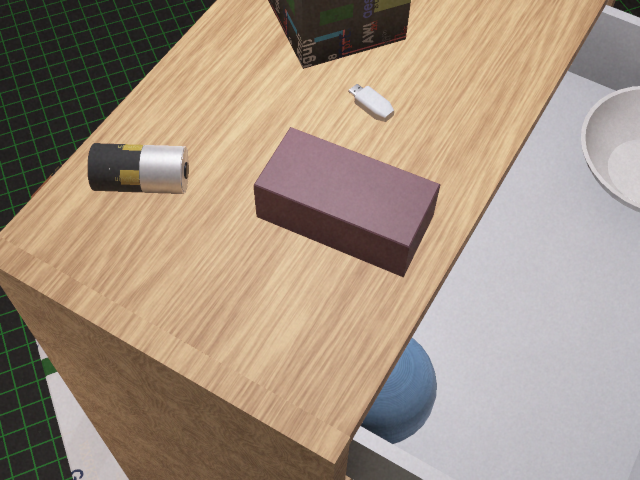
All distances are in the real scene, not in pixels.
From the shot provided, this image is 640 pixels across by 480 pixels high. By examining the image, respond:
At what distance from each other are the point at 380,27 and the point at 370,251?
155mm

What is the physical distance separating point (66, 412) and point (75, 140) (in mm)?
1231

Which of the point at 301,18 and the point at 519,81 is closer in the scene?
the point at 301,18

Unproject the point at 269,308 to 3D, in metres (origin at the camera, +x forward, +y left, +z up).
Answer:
(0.429, 0.026, -0.035)

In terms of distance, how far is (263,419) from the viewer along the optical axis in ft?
1.307

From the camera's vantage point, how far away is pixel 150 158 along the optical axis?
0.446 meters

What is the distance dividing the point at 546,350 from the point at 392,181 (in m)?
0.168

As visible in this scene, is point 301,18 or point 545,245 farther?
point 545,245

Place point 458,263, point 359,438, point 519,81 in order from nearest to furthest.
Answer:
point 359,438, point 519,81, point 458,263

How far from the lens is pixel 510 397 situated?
0.506m

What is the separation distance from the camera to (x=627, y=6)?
2.294 m

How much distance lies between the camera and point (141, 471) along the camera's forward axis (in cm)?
71.7

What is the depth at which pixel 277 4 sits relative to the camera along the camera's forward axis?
52.4cm

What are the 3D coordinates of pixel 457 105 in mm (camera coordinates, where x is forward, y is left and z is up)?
(501, -82, 80)

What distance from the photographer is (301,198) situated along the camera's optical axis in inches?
16.82

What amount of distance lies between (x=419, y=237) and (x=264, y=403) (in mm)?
116

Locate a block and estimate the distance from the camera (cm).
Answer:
(346, 200), 42.7 cm

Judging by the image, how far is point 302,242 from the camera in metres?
0.450

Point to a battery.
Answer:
(138, 168)
